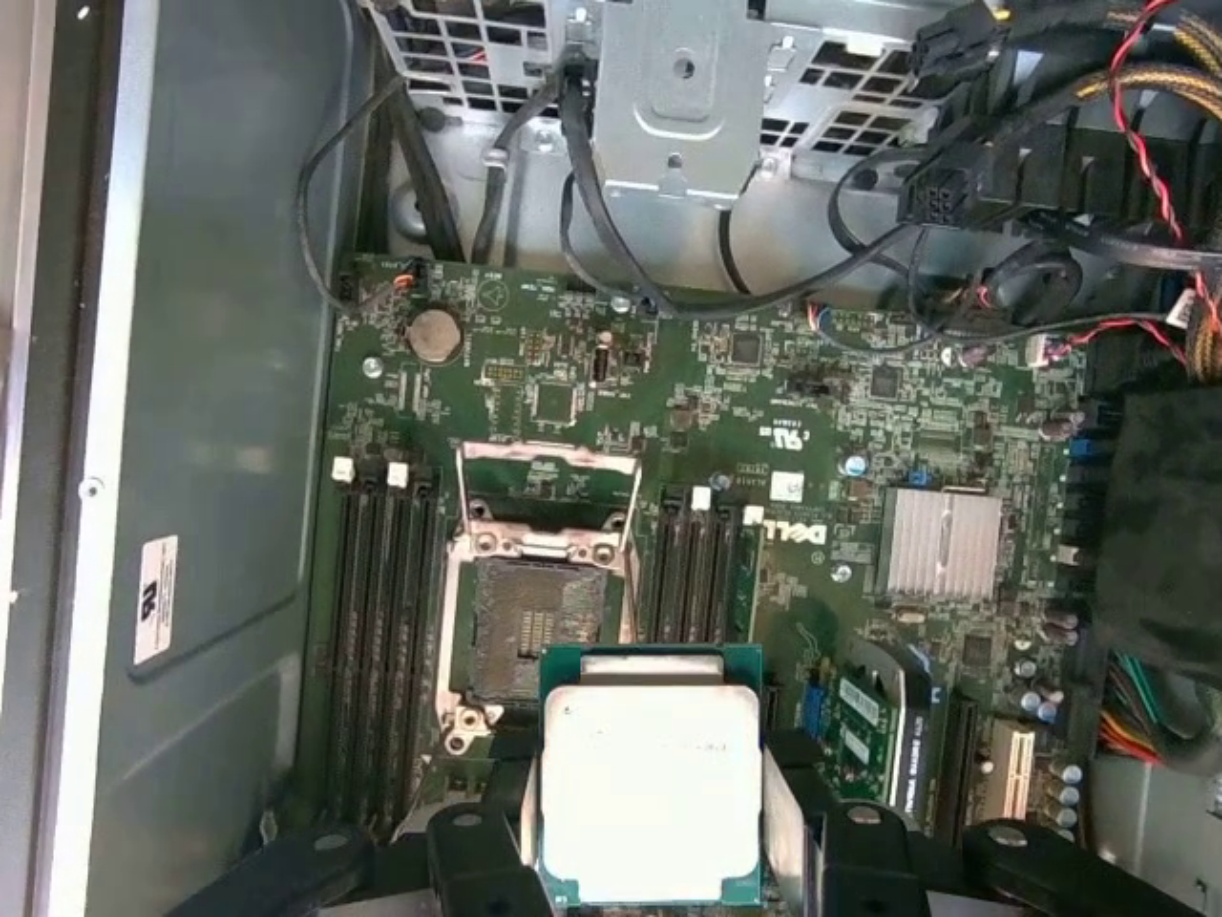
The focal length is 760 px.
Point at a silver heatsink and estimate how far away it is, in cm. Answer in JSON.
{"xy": [940, 545], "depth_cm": 30.4}
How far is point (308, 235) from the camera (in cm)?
26.9
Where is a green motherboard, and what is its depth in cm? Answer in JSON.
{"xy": [573, 394], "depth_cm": 30.7}
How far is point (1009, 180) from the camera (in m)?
0.234
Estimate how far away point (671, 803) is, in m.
0.143
